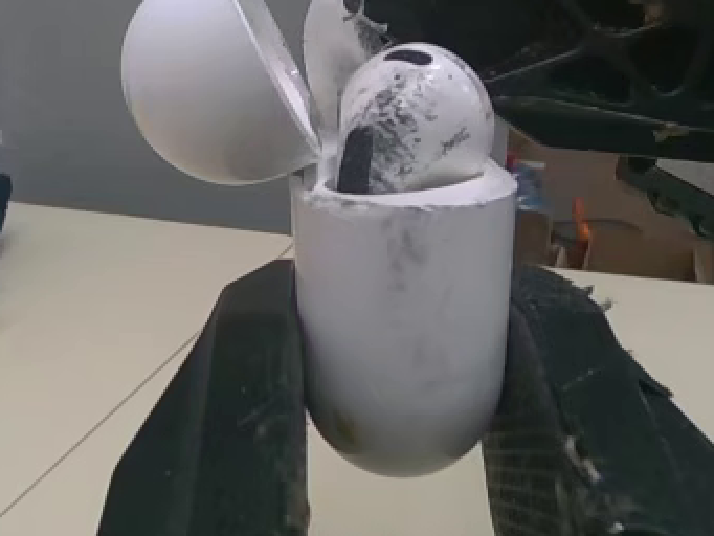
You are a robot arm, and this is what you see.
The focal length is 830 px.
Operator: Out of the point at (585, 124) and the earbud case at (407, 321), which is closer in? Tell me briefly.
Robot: The earbud case at (407, 321), it seems.
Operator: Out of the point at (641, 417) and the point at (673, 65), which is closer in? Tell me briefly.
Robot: The point at (641, 417), it seems.
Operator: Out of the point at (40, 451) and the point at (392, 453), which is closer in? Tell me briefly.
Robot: The point at (392, 453), it seems.
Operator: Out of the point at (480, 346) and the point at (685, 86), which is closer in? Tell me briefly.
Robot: The point at (480, 346), it seems.
